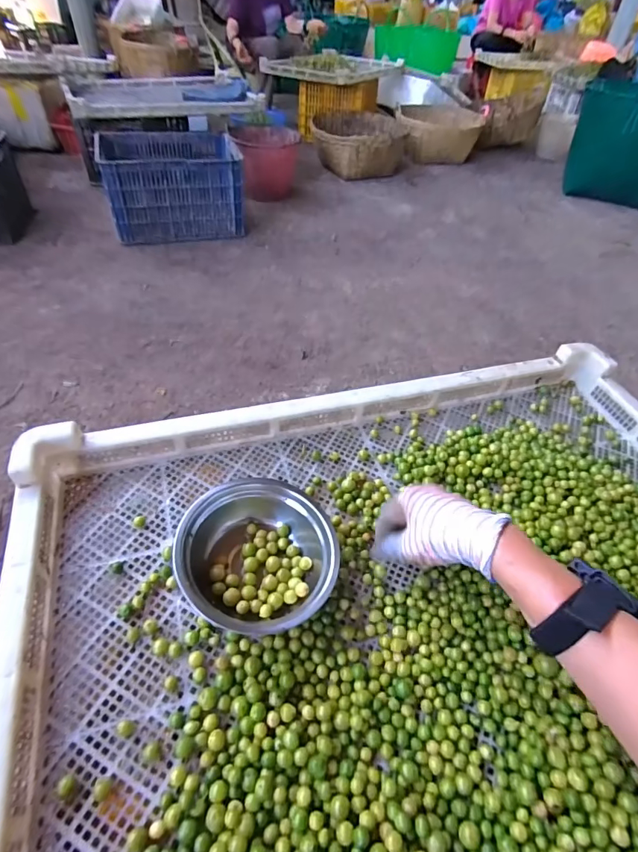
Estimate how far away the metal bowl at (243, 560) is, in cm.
42.1
